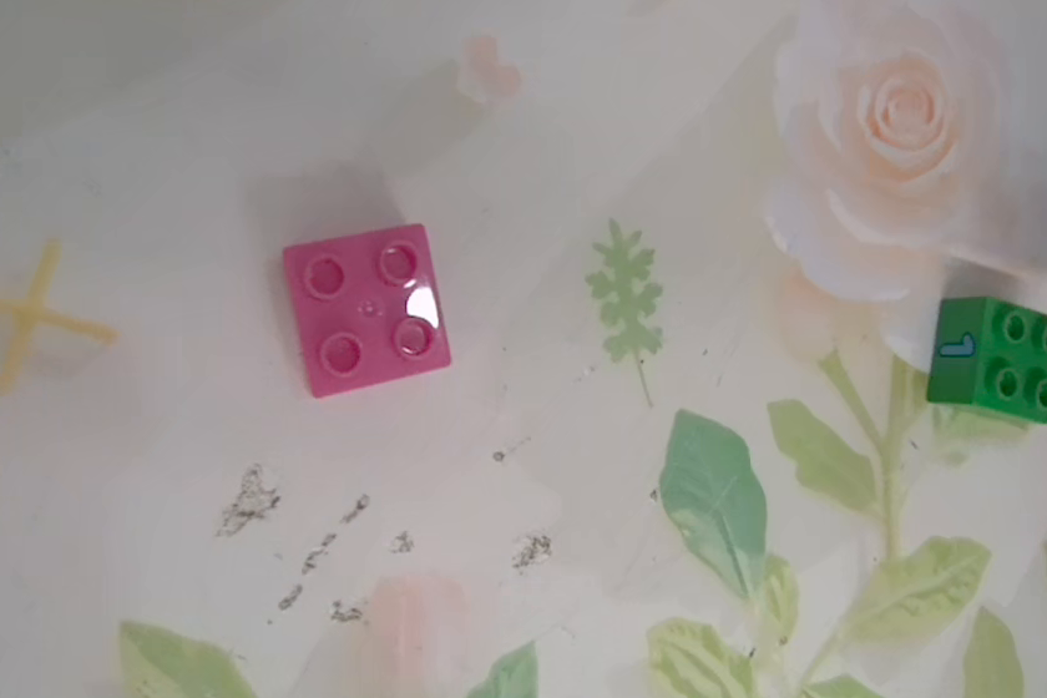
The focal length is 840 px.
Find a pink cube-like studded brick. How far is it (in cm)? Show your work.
Pixel: (359, 281)
Endpoints: (297, 323), (438, 295)
Size in the image = sqrt((438 - 297)^2 + (323 - 295)^2) = 144 px
Real size: about 3.1 cm
Distance = focal length * real size / size in the image = 840 * 3.1 / 144 = 18.1 cm
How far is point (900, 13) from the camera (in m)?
0.267
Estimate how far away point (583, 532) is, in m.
0.223
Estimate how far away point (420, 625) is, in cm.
20.8
